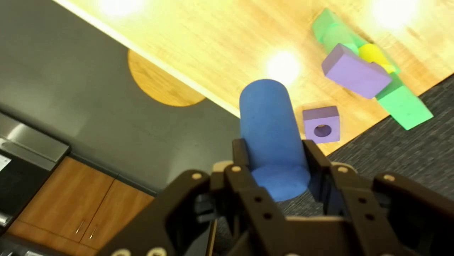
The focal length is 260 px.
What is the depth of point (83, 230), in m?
1.98
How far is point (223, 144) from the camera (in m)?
2.01
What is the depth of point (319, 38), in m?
0.43
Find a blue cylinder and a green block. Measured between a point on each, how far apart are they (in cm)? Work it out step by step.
Blue cylinder: at (270, 132), depth ~ 15.5 cm
Green block: at (404, 106), depth ~ 35.9 cm
Offset across the image ~ 22.1 cm
Depth offset = 35.9 - 15.5 = 20.4 cm
Straight-line distance = sqrt(offset across the image**2 + depth offset**2) = sqrt(22.1**2 + 20.4**2) = 30.1 cm
